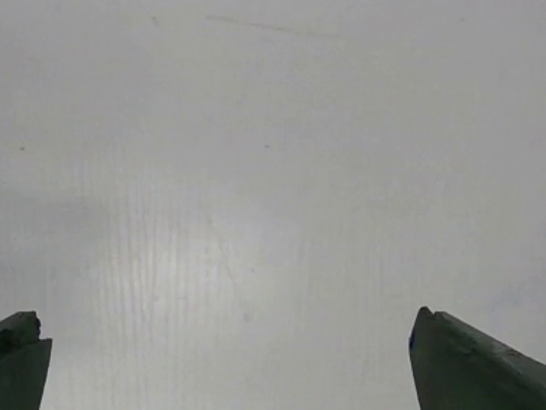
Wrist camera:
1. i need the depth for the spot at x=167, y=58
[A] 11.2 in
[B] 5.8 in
[A] 11.2 in
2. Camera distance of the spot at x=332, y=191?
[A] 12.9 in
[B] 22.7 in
[A] 12.9 in
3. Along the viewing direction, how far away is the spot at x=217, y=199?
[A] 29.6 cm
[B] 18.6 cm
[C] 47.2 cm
[A] 29.6 cm
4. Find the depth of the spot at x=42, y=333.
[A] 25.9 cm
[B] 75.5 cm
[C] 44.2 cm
[A] 25.9 cm
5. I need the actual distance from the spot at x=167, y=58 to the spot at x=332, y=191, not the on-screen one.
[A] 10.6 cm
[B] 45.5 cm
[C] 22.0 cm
[A] 10.6 cm
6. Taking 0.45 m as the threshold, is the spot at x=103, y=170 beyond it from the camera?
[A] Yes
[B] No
[B] No
